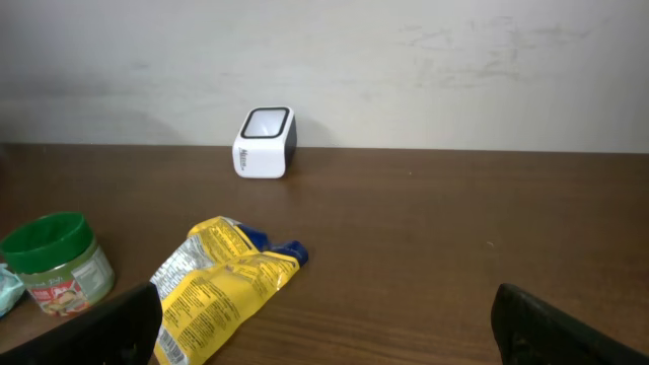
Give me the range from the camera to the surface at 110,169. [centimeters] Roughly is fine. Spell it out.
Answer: Sixty-four centimetres
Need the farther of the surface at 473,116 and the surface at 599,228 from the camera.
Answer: The surface at 473,116
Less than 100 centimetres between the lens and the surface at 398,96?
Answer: Yes
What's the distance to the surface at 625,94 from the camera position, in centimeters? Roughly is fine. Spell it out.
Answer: Forty-nine centimetres
